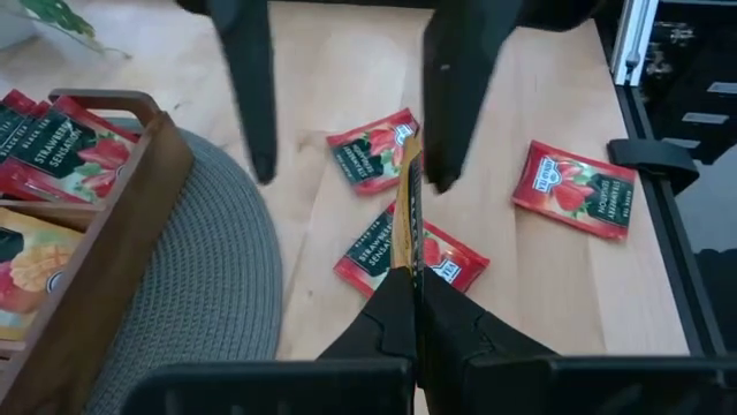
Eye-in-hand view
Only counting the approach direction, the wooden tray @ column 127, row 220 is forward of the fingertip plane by 11 cm.
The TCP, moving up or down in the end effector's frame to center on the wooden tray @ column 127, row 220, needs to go 3 cm down.
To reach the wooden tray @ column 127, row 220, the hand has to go left.
